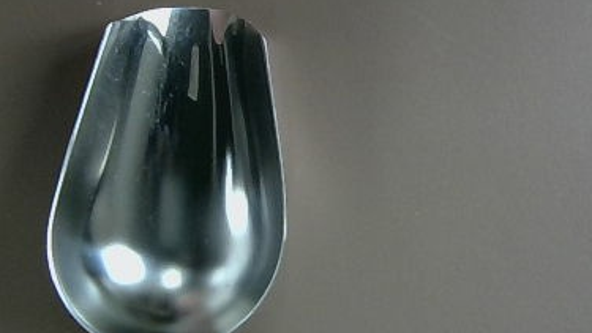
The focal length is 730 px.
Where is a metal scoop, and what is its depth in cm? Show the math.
Position in the image: (168, 215)
Opposite edges: (53, 211), (277, 264)
Size in pixels = sqrt((277 - 53)^2 + (264 - 211)^2) = 230 px
Physical size ≈ 9.6 cm
Distance = focal length * physical size / size in pixels = 730 * 9.6 / 230 = 30.5 cm
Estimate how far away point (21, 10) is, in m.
0.34
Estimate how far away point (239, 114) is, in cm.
32.0
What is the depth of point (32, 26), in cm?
33.7
